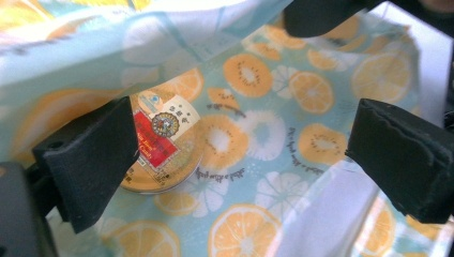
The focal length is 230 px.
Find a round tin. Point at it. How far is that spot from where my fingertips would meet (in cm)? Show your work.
Where the fingertips would meet: at (237, 118), depth ≈ 10.8 cm
Round tin: at (167, 121), depth ≈ 15.6 cm
Forward = object depth − fingertip depth = 15.6 − 10.8 = 4.8 cm
Right of the fingertips ≈ -4.5 cm
Down from the fingertips ≈ 0.0 cm
Distance = √(forward² + right² + down²) = √(4.8² + (-4.5)² + 0.0²) = 6.6 cm
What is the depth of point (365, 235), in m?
0.180
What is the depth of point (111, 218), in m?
0.141
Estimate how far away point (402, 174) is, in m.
0.069
